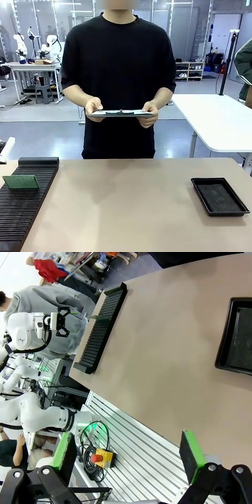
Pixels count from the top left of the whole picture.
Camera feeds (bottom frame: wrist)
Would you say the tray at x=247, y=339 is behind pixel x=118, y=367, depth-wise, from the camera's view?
no
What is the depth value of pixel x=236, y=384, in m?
0.37 m
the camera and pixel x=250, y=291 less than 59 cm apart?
yes
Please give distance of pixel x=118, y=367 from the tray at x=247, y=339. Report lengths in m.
0.49 m
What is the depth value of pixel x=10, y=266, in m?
3.36 m
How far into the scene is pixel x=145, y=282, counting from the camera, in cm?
78 cm
